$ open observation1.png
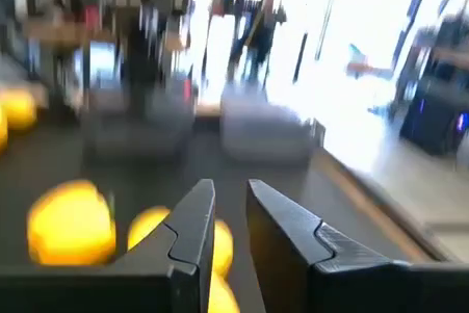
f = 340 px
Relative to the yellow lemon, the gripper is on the right.
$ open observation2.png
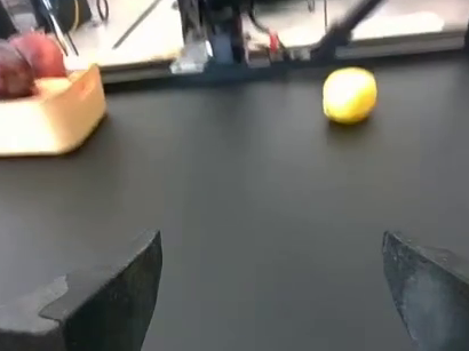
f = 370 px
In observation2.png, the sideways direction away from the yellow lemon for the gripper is left.
